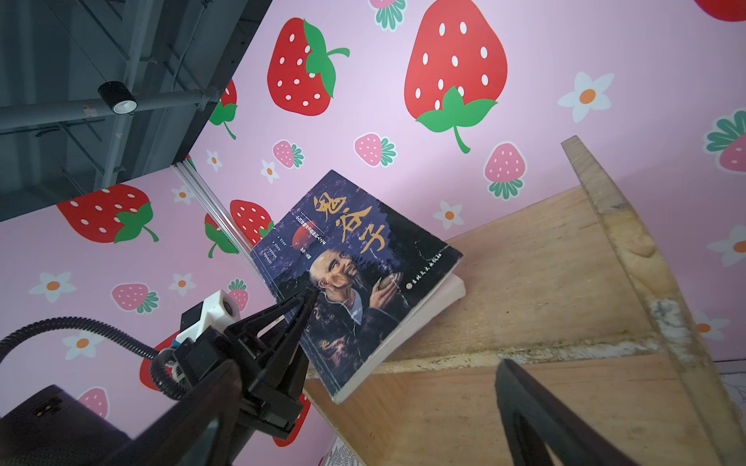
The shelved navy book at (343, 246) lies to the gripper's left.
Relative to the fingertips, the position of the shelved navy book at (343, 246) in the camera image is higher.
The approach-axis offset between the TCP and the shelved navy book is 182 millimetres.
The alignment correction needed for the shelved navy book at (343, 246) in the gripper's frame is 30 millimetres left and 55 millimetres down.
